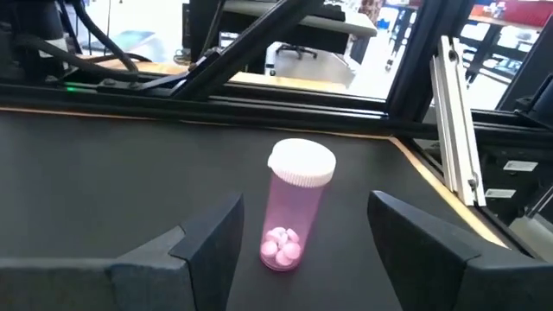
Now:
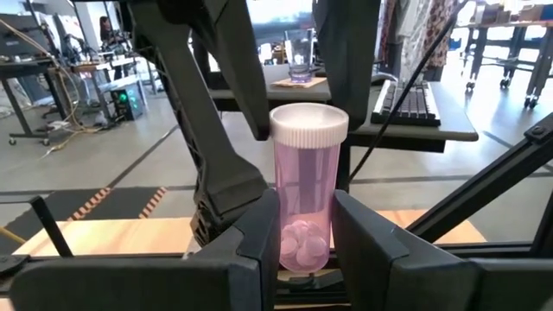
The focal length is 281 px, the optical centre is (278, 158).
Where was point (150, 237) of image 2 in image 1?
out of view
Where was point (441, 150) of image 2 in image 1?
[343, 52]
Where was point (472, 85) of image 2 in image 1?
[391, 63]
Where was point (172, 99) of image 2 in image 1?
out of view
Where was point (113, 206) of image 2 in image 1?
out of view
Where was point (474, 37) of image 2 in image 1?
[400, 18]
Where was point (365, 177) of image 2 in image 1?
hidden
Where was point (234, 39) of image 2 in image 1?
moved
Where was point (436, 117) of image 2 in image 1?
[344, 13]
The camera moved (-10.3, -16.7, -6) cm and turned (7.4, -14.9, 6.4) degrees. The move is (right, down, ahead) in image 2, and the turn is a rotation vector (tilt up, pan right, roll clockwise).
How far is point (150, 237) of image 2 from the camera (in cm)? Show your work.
Same point in image 1: out of view, so can't triangulate
Depth by eye ≈ 45.9 cm
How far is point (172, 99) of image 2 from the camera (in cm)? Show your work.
Same point in image 1: out of view, so can't triangulate
Depth by eye ≈ 32.4 cm
